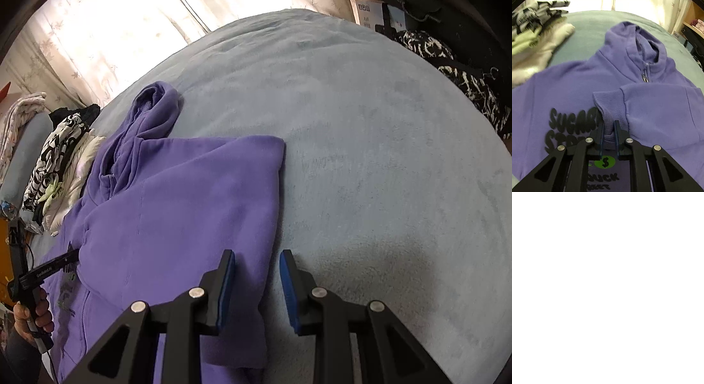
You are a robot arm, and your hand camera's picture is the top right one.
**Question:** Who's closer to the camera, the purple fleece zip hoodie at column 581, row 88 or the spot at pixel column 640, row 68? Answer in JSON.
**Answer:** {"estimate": "purple fleece zip hoodie at column 581, row 88"}

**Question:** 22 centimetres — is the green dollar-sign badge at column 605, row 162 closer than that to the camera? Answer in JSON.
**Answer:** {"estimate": true}

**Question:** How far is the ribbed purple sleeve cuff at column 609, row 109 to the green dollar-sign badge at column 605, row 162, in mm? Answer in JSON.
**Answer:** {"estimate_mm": 76}

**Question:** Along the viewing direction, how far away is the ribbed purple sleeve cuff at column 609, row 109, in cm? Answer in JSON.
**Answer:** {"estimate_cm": 13.1}

